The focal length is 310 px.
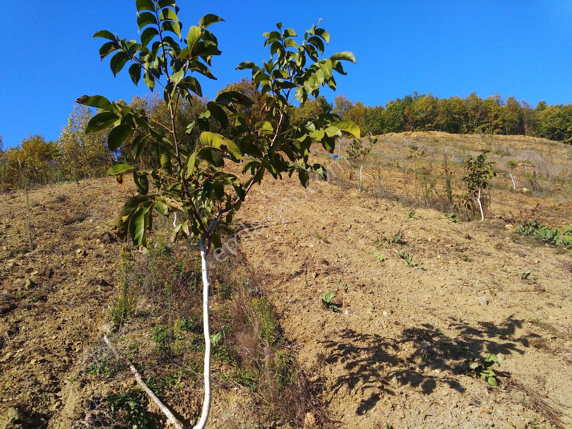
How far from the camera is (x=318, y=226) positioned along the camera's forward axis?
19.8 ft

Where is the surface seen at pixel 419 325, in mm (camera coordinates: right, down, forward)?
(1426, 1187, 3326)

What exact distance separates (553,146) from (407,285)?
38.0m

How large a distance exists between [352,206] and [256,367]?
4.89m

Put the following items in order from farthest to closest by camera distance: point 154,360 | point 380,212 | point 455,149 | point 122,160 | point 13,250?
point 455,149 → point 122,160 → point 380,212 → point 13,250 → point 154,360

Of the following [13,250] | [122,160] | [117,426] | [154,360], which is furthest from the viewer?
[122,160]

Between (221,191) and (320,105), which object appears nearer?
(221,191)

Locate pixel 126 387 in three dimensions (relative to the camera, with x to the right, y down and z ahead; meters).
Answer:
(-1.24, 1.34, 2.41)

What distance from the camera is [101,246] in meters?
4.66

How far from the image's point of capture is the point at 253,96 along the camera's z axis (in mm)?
14367

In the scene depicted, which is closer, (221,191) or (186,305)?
(221,191)

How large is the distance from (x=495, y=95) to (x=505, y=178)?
149 feet

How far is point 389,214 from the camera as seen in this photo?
21.4ft

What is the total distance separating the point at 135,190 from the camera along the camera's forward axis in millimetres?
7469

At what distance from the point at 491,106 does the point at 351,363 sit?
52677mm

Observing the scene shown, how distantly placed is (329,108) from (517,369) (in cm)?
277

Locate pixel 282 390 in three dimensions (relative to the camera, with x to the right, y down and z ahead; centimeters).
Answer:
(-3, 143, 253)

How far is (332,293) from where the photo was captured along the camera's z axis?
147 inches

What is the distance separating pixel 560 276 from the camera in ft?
13.9

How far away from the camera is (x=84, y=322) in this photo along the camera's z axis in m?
3.14

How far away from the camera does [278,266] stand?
4613 millimetres

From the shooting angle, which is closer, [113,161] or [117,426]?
[117,426]

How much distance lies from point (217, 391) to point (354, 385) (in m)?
1.15
